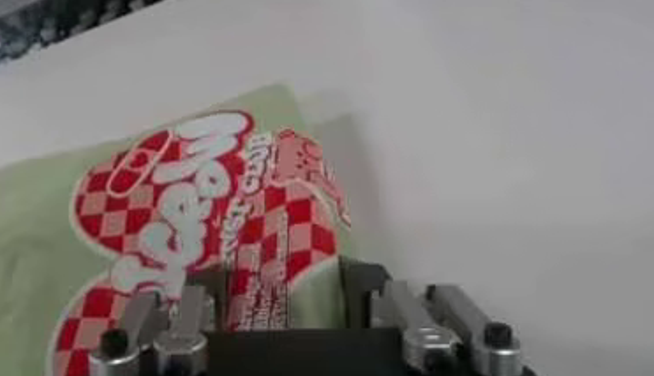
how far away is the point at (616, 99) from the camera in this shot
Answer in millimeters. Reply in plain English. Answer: The z-distance from the camera to the point at (616, 99) is 263 mm.
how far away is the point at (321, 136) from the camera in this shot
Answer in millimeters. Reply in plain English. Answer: The z-distance from the camera to the point at (321, 136) is 312 mm.
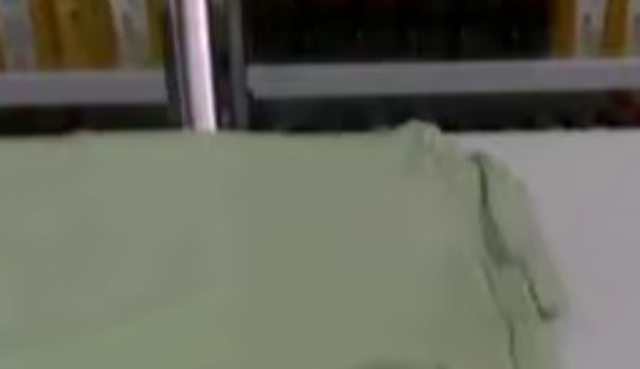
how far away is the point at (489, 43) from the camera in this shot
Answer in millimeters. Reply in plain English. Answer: The z-distance from the camera to the point at (489, 43) is 1169 mm.
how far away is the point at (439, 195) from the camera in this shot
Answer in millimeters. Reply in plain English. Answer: The z-distance from the camera to the point at (439, 195) is 521 mm.
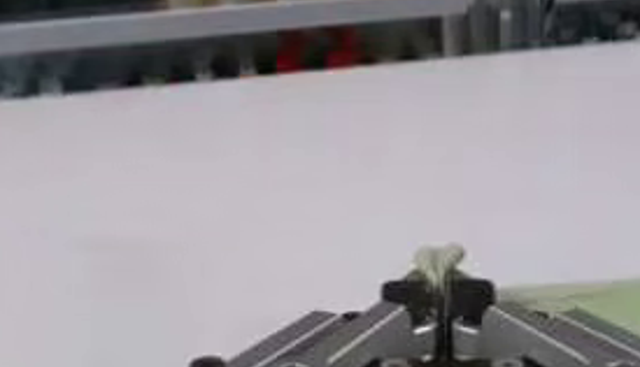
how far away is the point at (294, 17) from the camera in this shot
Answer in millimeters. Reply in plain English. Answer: The z-distance from the camera to the point at (294, 17) is 1051 mm.
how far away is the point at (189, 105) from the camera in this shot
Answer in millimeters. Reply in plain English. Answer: The z-distance from the camera to the point at (189, 105) is 503 mm.
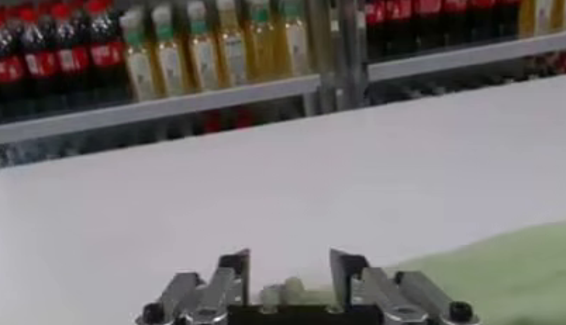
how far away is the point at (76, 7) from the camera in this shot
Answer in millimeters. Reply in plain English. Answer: The z-distance from the camera to the point at (76, 7) is 997 mm.
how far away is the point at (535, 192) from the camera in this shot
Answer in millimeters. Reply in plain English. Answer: The z-distance from the camera to the point at (535, 192) is 358 mm.
